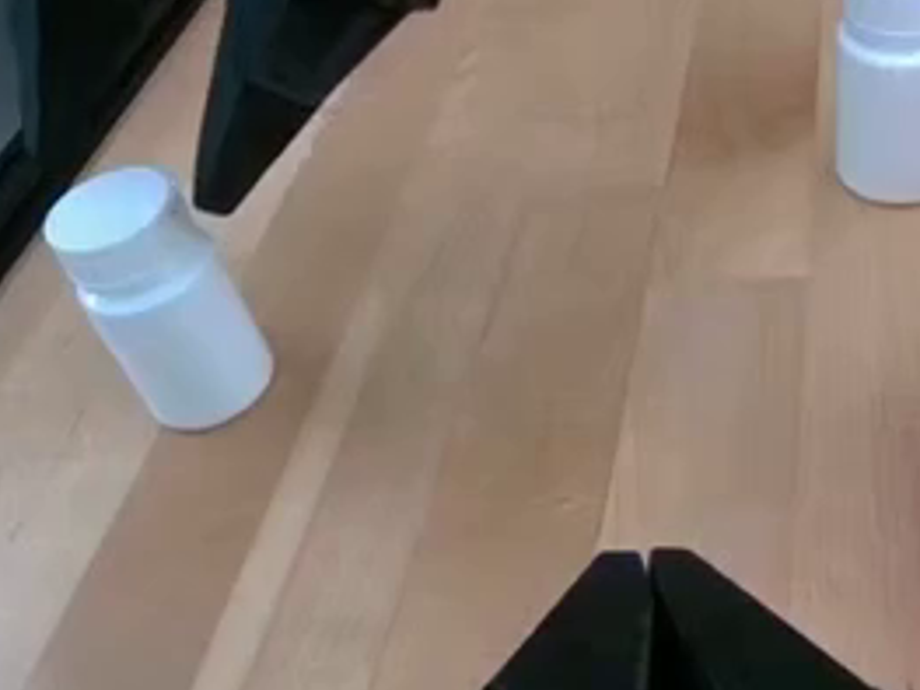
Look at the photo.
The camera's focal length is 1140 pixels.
Could you tell me the width of the white pill bottle at x=134, y=253 (inches)? Answer in a sentence.
Measured across, the white pill bottle at x=134, y=253 comes to 1.5 inches.
The length of the white pill bottle at x=134, y=253 is what (inches)? Answer in a sentence.
Measured along its longest side, the white pill bottle at x=134, y=253 is about 2.9 inches.
If I'm looking through this camera, how far away is the white pill bottle at x=134, y=253 (inches)? Answer in a sentence.
From where the picture was taken, the white pill bottle at x=134, y=253 is about 11.5 inches away.
